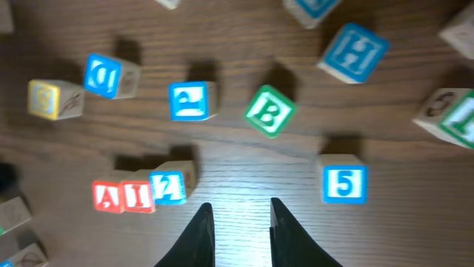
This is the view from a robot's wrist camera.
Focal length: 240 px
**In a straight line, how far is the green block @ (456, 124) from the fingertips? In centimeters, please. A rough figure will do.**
Estimated at 16 centimeters.

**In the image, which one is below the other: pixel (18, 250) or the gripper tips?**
In the image, pixel (18, 250) is below the gripper tips.

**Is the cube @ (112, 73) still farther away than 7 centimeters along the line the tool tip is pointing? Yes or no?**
yes

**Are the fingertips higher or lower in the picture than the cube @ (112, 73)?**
In the picture, the fingertips appear lower than the cube @ (112, 73).

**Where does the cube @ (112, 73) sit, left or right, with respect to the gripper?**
Going by the photo, left.

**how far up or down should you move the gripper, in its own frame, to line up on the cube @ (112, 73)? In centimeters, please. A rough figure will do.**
Should be 3 centimeters up.

